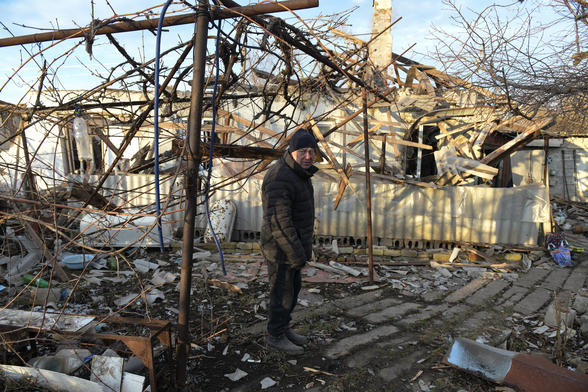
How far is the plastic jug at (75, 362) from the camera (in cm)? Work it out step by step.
Endpoints: (54, 355), (90, 355)
True span: about 29.3 cm
Apparent span = 90 - 54 = 36 px
Focal length: about 320 px
Distance = focal length * true span / apparent span = 320 * 29.3 / 36 = 260.4 cm
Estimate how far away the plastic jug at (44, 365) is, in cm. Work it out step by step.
Endpoints: (27, 361), (62, 368)
True span: about 28.9 cm
Apparent span = sqrt((62 - 27)^2 + (368 - 361)^2) = 36 px
Distance = focal length * true span / apparent span = 320 * 28.9 / 36 = 256.9 cm
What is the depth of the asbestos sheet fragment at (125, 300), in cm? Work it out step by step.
Endpoints: (115, 304), (139, 294)
True span: about 37.1 cm
Apparent span = sqrt((139 - 115)^2 + (304 - 294)^2) = 26 px
Distance = focal length * true span / apparent span = 320 * 37.1 / 26 = 456.6 cm
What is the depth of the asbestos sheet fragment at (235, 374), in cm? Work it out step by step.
Endpoints: (224, 375), (247, 374)
True span: about 21.6 cm
Apparent span = sqrt((247 - 224)^2 + (375 - 374)^2) = 23 px
Distance = focal length * true span / apparent span = 320 * 21.6 / 23 = 300.5 cm
